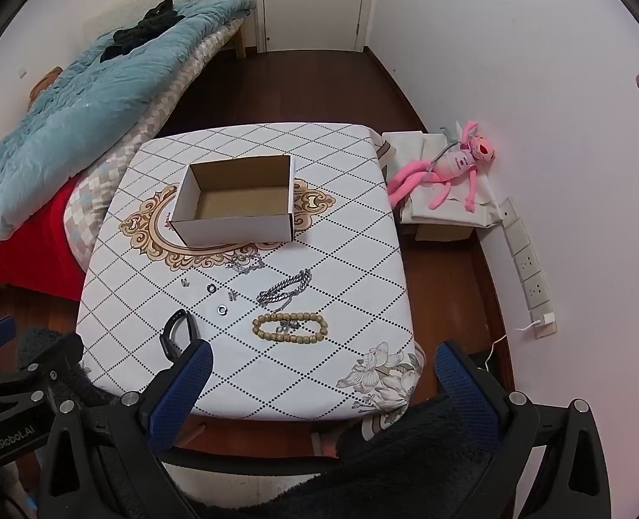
Pixel (x=523, y=371) lies at roughly 59.4 centimetres from the camera.
In the real scene, the pink plush toy at (x=451, y=163) and the box at (x=236, y=201) are separated by 71.2 centimetres, point to point.
From where the picture was taken, the box at (x=236, y=201) is about 42.8 centimetres away.
